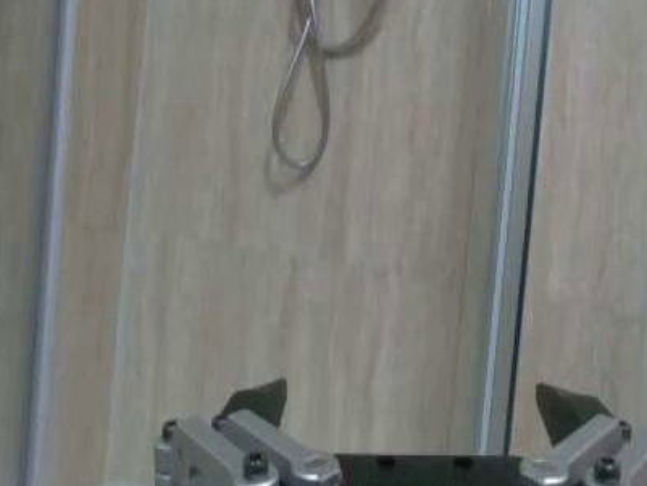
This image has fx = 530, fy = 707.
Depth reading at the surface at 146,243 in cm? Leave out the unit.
121.3
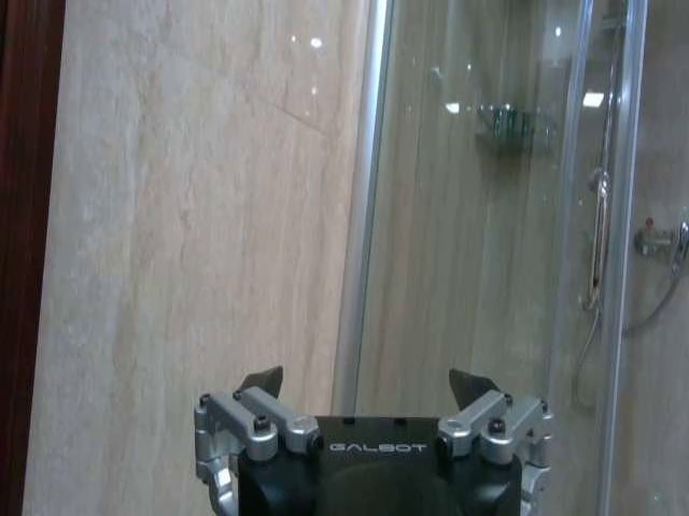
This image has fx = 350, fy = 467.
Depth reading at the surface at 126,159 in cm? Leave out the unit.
43.5
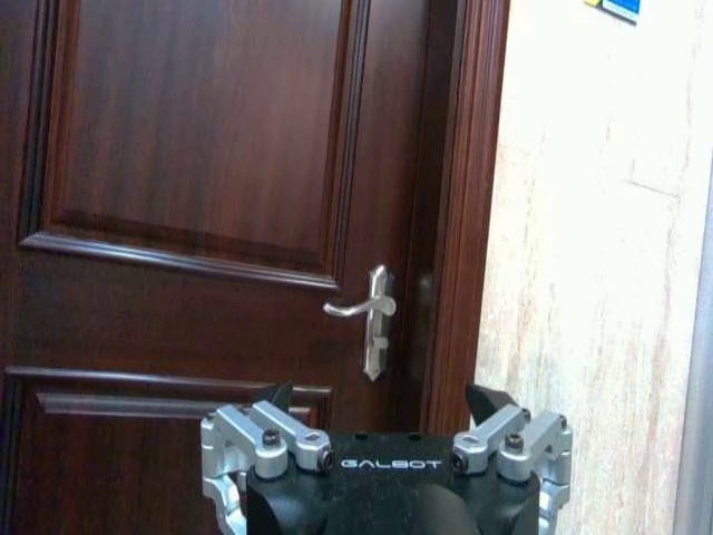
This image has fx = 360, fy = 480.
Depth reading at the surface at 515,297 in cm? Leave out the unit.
59.0
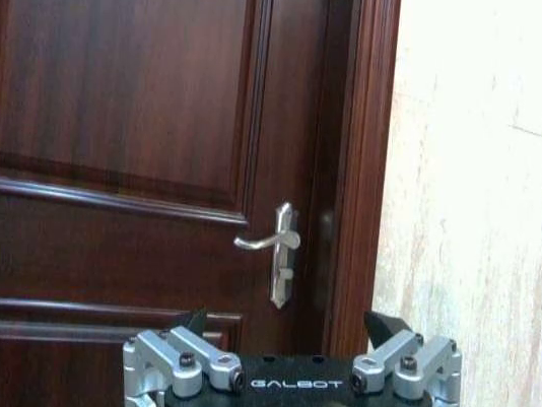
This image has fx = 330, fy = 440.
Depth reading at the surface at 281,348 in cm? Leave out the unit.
62.4
